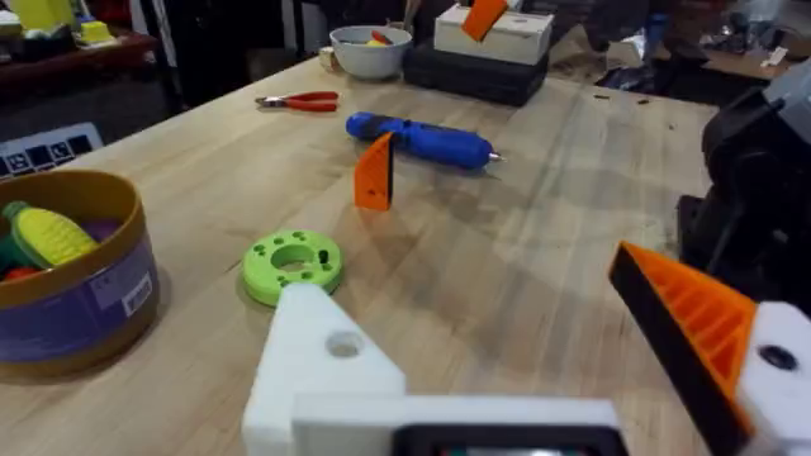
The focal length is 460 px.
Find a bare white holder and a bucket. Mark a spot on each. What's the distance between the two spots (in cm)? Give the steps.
Bare white holder: pixel (322, 367), depth: about 12.5 cm
Bucket: pixel (76, 304), depth: about 29.7 cm
Offset across the image: about 18.9 cm
Depth offset = 29.7 - 12.5 = 17.2 cm
Total distance = sqrt(offset across the image^2 + depth offset^2) = sqrt(18.9^2 + 17.2^2) = 25.6 cm
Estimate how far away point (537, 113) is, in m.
0.769
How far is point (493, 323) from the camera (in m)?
0.386
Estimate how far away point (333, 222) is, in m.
0.496
